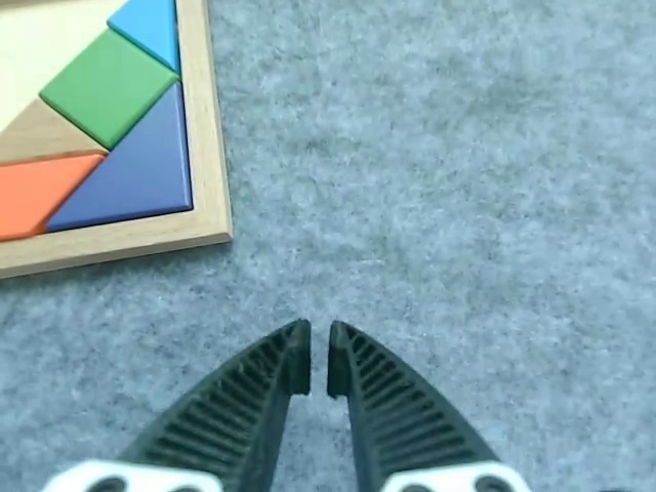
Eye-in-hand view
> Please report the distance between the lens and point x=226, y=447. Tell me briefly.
Relative to the camera, point x=226, y=447 sits at a depth of 8.4 cm.
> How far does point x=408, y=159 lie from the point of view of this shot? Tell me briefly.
The depth of point x=408, y=159 is 16.5 cm.
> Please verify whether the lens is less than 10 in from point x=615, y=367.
Yes.
